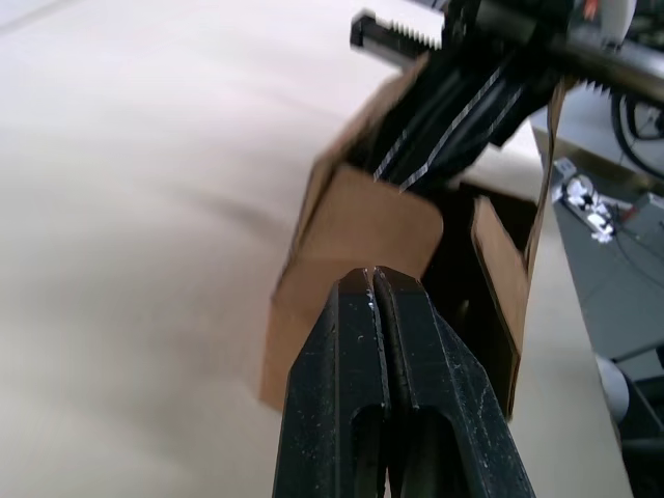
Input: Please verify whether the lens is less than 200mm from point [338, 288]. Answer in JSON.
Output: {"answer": true}
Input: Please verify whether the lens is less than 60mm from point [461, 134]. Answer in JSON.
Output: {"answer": false}
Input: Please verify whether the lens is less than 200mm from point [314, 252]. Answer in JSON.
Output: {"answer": true}
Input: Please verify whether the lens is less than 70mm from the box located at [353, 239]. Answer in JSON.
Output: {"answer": false}
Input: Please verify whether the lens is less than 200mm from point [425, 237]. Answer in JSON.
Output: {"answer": true}
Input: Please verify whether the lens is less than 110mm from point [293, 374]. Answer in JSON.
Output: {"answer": true}
